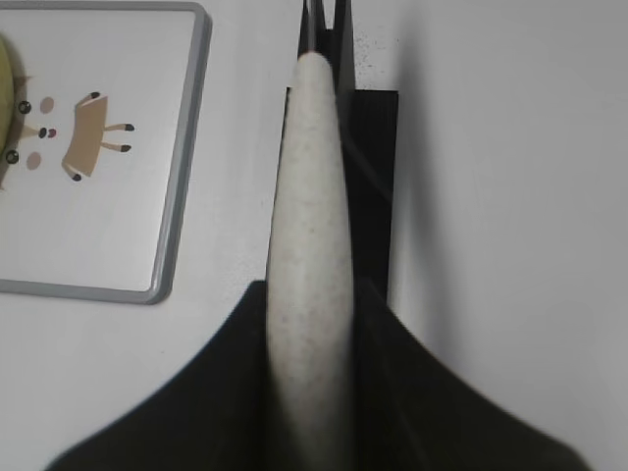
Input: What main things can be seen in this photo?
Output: A pale elongated object, a black object, a decorated tray, a light surface
Input: What's nearer the camera in this picture, the point at <368, 167> or the spot at <7, 51>? Tell me briefly.
Output: Looks like the point at <368, 167>.
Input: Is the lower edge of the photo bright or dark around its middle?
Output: Dark, in shadow
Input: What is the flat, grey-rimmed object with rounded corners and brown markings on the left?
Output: It appears to be a white tray with a cartoon-like design.
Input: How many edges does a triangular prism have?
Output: Nine
